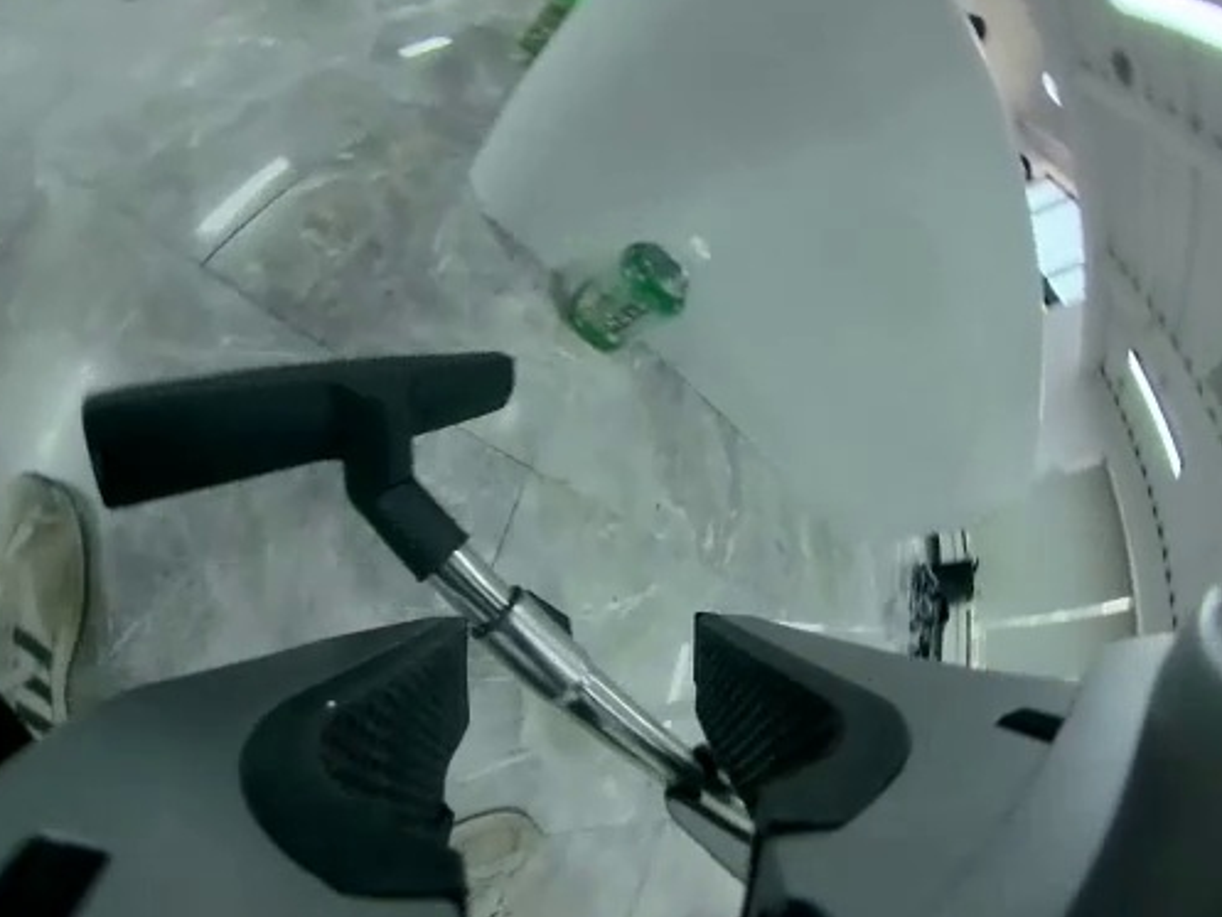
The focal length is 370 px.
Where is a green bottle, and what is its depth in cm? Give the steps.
Location: (611, 308)
Edge pixels: (607, 272), (650, 326)
Apparent size = √((650 - 607)² + (326 - 272)²) = 69 px
True size ≈ 8.8 cm
Depth = focal length · true size / apparent size = 370 · 8.8 / 69 = 47.2 cm
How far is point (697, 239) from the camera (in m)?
0.393
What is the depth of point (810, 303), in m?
0.474
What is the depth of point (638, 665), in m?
0.457
